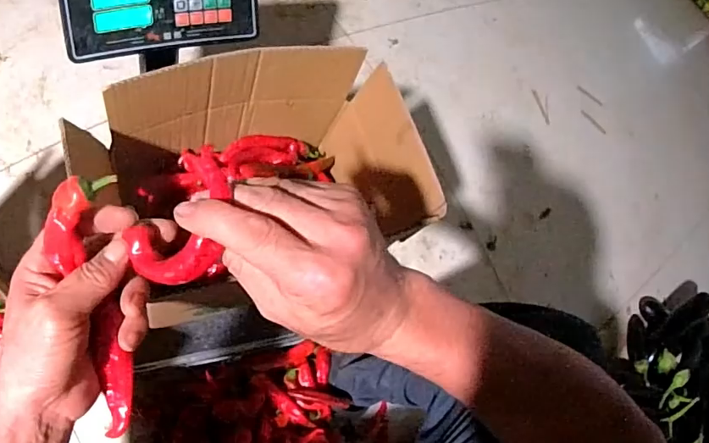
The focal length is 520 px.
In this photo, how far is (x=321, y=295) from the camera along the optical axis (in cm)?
24.7

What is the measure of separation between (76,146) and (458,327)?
0.36 meters

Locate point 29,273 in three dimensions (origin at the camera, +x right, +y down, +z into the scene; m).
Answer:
(-0.185, 0.026, 0.256)

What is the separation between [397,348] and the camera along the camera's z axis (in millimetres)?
301

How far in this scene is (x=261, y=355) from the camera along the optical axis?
723mm

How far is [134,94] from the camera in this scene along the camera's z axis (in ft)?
1.50

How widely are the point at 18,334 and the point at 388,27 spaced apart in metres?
1.00

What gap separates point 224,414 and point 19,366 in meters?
0.44

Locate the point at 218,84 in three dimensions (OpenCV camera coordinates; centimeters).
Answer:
(-13.5, -14.7, 52.4)

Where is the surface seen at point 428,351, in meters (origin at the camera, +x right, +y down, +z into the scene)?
(0.046, 0.075, 0.302)

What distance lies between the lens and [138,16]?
54.8cm

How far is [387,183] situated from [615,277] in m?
0.72

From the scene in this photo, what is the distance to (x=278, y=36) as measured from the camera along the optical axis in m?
0.98

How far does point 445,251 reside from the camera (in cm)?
93.6

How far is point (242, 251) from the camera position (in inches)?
9.45

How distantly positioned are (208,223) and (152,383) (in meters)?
0.53

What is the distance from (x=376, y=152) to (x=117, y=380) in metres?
0.39

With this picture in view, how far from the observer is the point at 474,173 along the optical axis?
100.2cm
